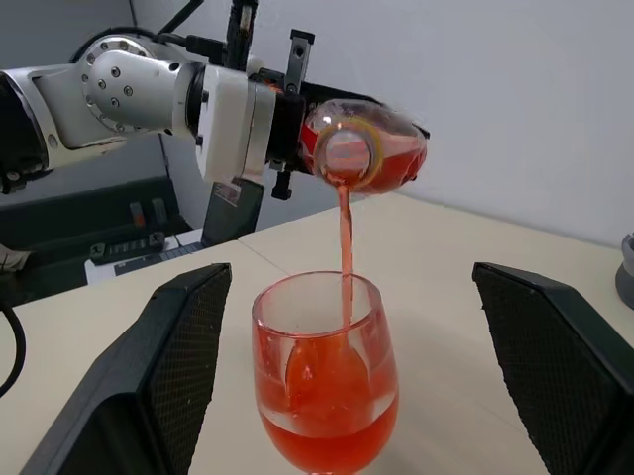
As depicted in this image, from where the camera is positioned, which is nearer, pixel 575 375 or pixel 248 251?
pixel 575 375

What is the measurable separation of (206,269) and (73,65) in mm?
225

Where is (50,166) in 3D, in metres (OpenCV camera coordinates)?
(-0.175, -0.049, 0.251)

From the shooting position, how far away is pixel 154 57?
0.233 metres

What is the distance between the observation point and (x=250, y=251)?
68.7 centimetres

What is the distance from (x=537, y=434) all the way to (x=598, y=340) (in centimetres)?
2.4

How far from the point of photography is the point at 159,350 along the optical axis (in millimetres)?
62

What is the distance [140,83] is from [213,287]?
198 mm

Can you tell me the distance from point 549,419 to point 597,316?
0.068 ft

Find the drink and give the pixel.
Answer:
(345, 243)

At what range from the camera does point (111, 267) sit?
0.963m

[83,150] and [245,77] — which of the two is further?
[83,150]

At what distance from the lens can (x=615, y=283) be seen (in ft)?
1.547

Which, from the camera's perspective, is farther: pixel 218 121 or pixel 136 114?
pixel 136 114

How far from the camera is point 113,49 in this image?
23.2 cm

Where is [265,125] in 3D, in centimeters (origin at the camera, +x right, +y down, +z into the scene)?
(-2.4, -5.5, 18.5)

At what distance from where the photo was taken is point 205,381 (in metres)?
0.080

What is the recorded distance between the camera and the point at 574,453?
6.5cm
